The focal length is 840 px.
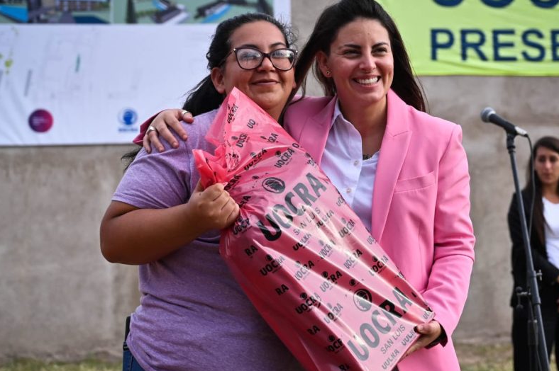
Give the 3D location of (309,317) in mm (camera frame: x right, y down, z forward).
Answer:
(67, 294, 1874)

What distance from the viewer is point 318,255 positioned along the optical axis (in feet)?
6.26

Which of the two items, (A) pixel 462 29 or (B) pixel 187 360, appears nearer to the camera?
(B) pixel 187 360

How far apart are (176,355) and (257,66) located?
0.74 meters

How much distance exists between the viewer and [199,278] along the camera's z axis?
197 cm

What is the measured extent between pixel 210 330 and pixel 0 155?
19.2 feet

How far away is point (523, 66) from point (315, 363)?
20.5 ft

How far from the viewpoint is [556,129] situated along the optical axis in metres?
7.68

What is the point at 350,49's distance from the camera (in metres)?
2.34

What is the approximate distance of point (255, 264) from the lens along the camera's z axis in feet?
6.02

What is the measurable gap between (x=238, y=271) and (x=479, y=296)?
6.05m

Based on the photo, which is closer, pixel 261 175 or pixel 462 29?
pixel 261 175

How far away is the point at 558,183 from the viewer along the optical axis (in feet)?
17.8

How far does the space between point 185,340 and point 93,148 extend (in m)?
5.68

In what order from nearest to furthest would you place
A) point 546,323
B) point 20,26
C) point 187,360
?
point 187,360
point 546,323
point 20,26

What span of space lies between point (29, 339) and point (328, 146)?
559 centimetres

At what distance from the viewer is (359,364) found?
1.90 meters

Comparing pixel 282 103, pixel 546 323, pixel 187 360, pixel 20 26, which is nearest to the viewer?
pixel 187 360

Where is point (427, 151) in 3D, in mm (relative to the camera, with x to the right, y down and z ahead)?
(402, -92, 2284)

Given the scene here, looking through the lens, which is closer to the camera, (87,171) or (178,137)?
(178,137)

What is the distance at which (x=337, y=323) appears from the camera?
6.25ft

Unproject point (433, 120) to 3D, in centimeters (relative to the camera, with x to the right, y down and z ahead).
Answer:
(43, -18, 237)

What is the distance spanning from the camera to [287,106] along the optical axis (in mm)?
2467
